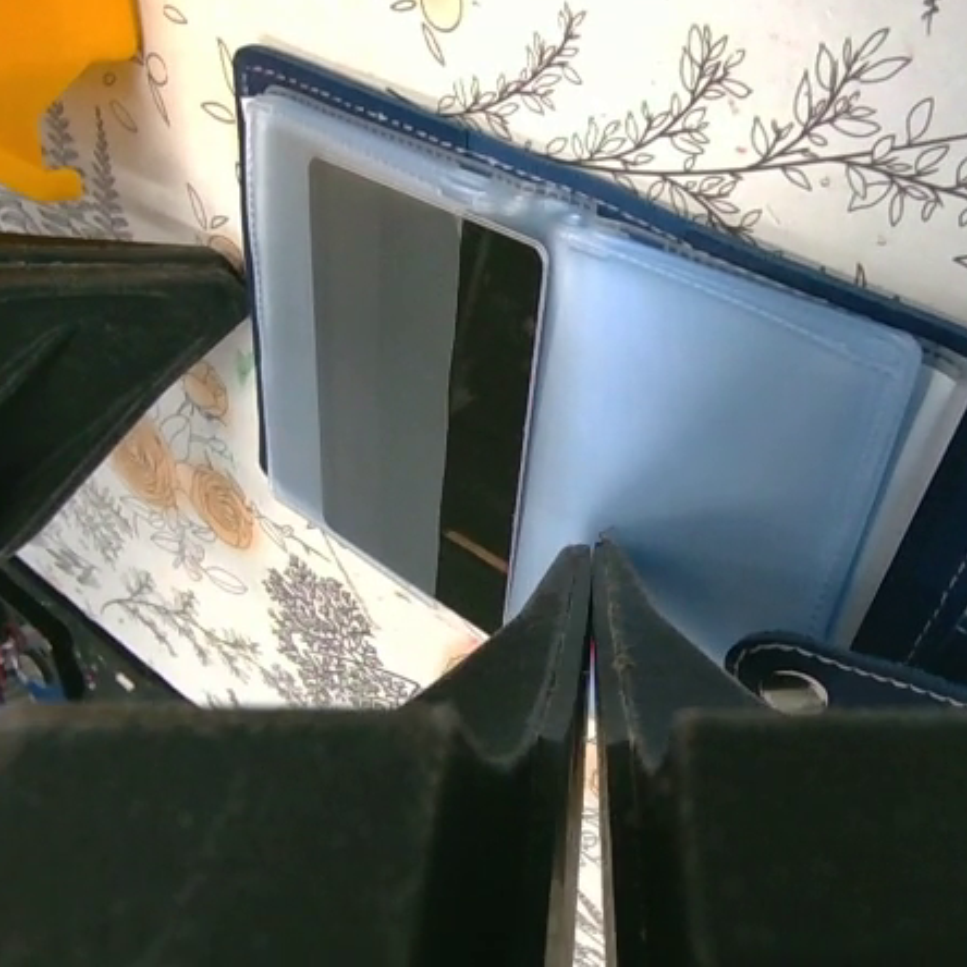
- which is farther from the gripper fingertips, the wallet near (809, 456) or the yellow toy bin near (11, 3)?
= yellow toy bin
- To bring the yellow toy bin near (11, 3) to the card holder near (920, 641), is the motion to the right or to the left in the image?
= right
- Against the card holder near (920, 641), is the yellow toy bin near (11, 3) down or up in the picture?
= up
